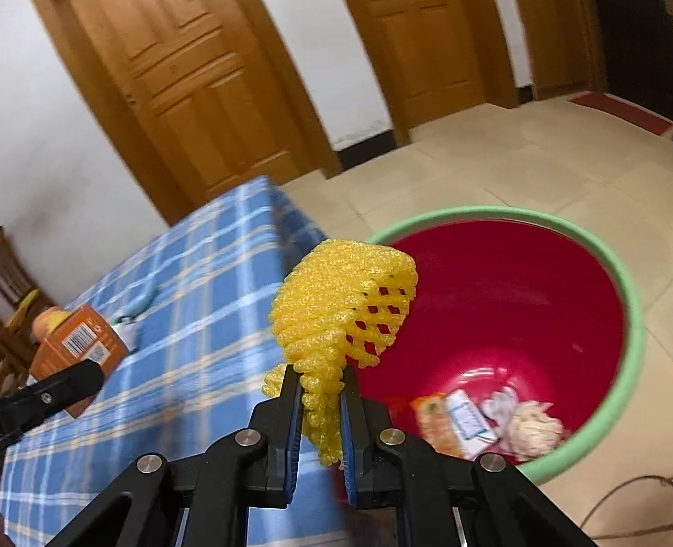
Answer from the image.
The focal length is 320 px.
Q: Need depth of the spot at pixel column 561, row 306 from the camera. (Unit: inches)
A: 10 inches
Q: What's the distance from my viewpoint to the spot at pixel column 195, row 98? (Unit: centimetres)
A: 143 centimetres
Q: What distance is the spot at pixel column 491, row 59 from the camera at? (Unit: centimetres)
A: 157 centimetres
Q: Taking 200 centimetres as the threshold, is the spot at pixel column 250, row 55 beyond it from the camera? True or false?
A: false
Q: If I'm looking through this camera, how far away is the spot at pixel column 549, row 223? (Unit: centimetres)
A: 23 centimetres
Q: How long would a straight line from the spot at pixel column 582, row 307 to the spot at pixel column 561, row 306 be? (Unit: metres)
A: 0.03 metres
